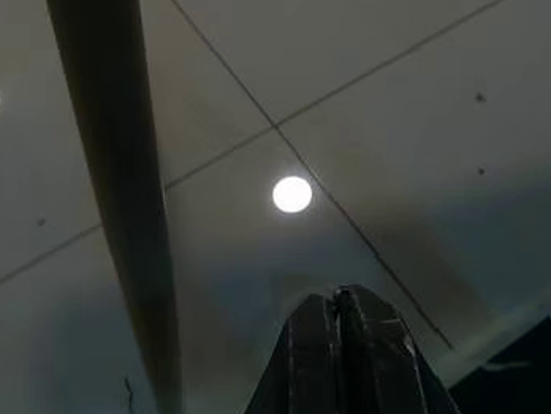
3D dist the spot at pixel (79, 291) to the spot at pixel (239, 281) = 21.3 cm
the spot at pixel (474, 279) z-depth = 82.4 cm
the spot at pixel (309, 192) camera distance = 90.4 cm
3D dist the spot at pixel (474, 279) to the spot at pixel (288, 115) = 36.0 cm
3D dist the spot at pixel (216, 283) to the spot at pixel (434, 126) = 38.6 cm
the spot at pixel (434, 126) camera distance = 93.8 cm
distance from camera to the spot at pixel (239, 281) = 85.0 cm
